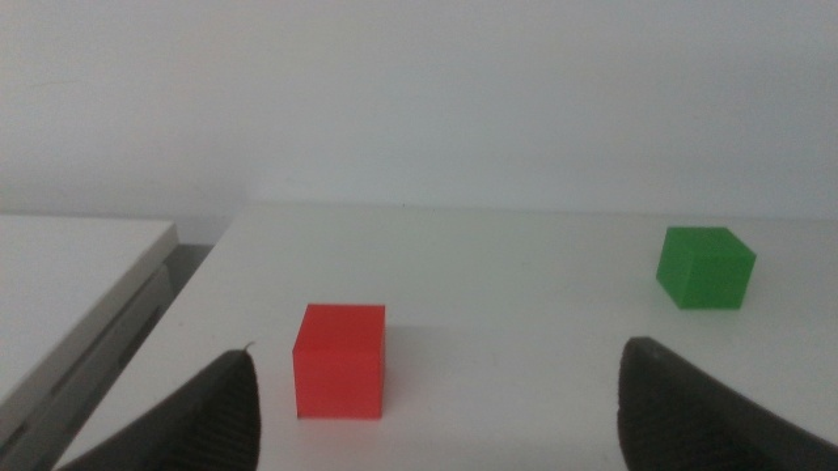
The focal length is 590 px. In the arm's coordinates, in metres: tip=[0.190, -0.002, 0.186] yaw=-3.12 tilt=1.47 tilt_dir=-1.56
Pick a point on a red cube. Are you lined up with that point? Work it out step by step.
Red cube: at (338, 347)
Spot straight below the gripper: below the picture
Gap right in the picture ~ -0.044 m
Gap up in the picture ~ 0.180 m
Picture right, in the arm's axes = (cos(yaw), sin(yaw)) = (cos(-3.12), sin(-3.12)) = (-1.000, -0.022)
Picture up, in the arm's axes = (-sin(yaw), cos(yaw)) = (0.022, -1.000)
Move = gap right * picture right + gap up * picture up = -0.044 * (-1.000, -0.022) + 0.180 * (0.022, -1.000) = (0.048, -0.179) m
Target = tip + move = (0.190, -0.002) + (0.048, -0.179) = (0.238, -0.181) m
Length of the move = sqrt(0.048**2 + (-0.179)**2) = 0.185 m
Lined up (within 0.02 m)? 0.185 >= 0.02, so no
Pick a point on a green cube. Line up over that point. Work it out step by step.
Green cube: at (705, 266)
Spot straight below the gripper: below the picture
Gap right in the picture ~ 0.227 m
Gap up in the picture ~ 0.302 m
Picture right, in the arm's axes = (cos(yaw), sin(yaw)) = (cos(-3.12), sin(-3.12)) = (-1.000, -0.022)
Picture up, in the arm's axes = (-sin(yaw), cos(yaw)) = (0.022, -1.000)
Move = gap right * picture right + gap up * picture up = 0.227 * (-1.000, -0.022) + 0.302 * (0.022, -1.000) = (-0.220, -0.307) m
Target = tip + move = (0.190, -0.002) + (-0.220, -0.307) = (-0.030, -0.309) m
Length of the move = sqrt((-0.220)**2 + (-0.307)**2) = 0.378 m
Lined up before the move (within 0.02 m)? 0.378 >= 0.02, so no
